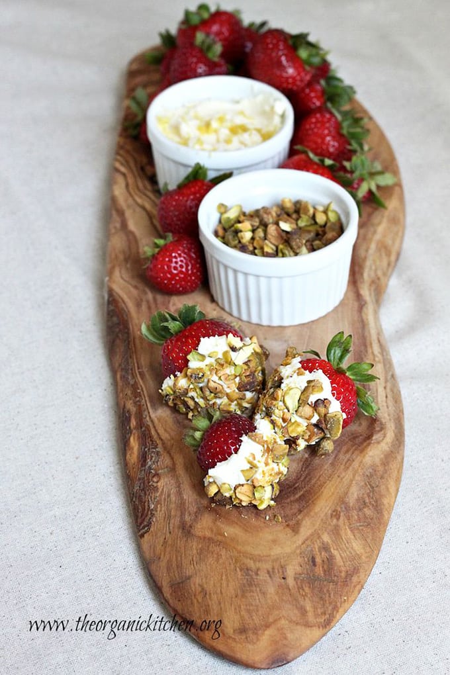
> wondering how long the bowl of mascarpone at <218, 128> is
Estimated 3.6 inches.
> What is the longest dimension of the mascarpone cheese at <224, 122>?
3.1 inches end to end.
> Planning a pinch grasp on the wooden serving board at <315, 494>: how wide is it?
I'd put it at 5.4 inches.
> Give the depth of the bowl of mascarpone at <218, 128> relative to the camera.
Looks like 30.0 inches.
> What would you say the width of the white ramekin at <278, 275> is?
I'd estimate 3.5 inches.
> I'd like the distance from the camera to the white ramekin at <278, 275>.
Approximately 26.0 inches.
> Depth of the mascarpone cheese at <224, 122> from the viewer?
The depth is 30.3 inches.
